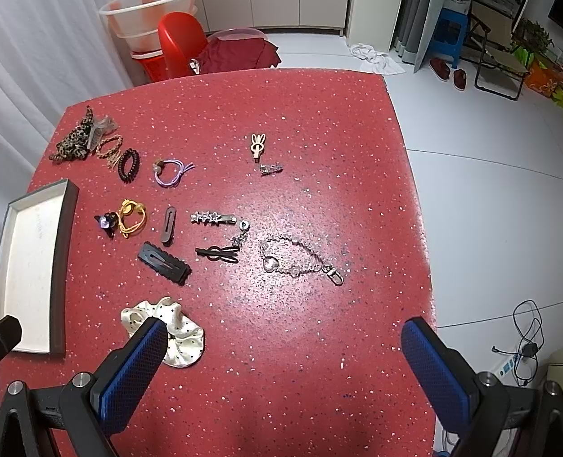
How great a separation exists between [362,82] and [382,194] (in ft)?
0.844

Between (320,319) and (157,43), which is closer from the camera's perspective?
(320,319)

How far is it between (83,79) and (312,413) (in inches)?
47.83

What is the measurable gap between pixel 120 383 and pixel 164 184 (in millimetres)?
356

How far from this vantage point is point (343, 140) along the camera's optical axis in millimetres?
409

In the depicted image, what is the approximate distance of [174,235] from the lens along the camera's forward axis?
0.354 meters

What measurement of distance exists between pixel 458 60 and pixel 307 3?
1.160 m

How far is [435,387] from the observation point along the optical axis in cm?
7.2

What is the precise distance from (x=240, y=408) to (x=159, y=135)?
0.435m

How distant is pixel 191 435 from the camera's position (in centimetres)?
25.1

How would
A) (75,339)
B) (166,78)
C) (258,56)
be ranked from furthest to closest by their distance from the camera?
(166,78)
(258,56)
(75,339)

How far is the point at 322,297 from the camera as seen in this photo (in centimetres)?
31.8

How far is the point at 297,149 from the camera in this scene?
0.403 meters

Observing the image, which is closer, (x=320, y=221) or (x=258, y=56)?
(x=320, y=221)

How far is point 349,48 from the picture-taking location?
1.435 m

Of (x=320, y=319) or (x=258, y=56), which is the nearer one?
(x=320, y=319)

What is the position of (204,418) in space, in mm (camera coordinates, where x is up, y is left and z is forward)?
(-223, 92, 261)

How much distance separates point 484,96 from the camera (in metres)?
1.282

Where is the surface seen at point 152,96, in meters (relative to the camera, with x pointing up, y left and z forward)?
(0.277, 0.267, 0.483)

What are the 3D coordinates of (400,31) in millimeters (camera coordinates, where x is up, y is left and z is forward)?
(1221, -721, 1268)

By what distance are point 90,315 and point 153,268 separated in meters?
0.127

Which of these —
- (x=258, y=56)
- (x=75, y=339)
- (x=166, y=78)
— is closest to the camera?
(x=75, y=339)

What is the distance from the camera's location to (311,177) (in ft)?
1.254
